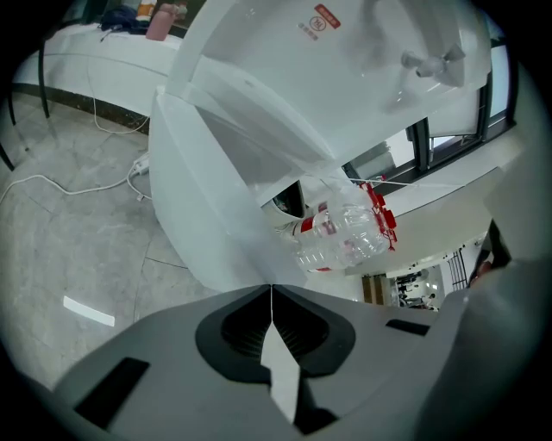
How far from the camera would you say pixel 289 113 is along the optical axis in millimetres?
140

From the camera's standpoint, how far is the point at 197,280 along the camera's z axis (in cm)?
37.7

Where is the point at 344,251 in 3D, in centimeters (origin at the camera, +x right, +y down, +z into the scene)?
(24.9, 11.0, 42.2)

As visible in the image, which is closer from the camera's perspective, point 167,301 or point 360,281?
point 167,301

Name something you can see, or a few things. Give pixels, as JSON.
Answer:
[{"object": "open door", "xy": [207, 199]}]

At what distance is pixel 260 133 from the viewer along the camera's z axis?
0.501ft

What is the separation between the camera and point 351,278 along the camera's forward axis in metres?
1.224

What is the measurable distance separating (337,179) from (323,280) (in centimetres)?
68.6

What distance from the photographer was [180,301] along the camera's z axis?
0.319 m

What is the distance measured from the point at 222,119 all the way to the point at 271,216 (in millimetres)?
375

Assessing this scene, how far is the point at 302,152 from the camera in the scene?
18.1 cm

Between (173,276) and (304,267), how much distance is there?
492 mm

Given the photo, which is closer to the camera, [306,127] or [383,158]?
[306,127]

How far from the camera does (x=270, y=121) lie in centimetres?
12.8

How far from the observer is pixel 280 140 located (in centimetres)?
16.1

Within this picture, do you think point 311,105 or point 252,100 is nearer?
point 252,100

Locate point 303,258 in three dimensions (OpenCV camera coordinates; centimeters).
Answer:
(12.3, 16.2, 53.5)

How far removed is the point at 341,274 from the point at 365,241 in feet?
2.907
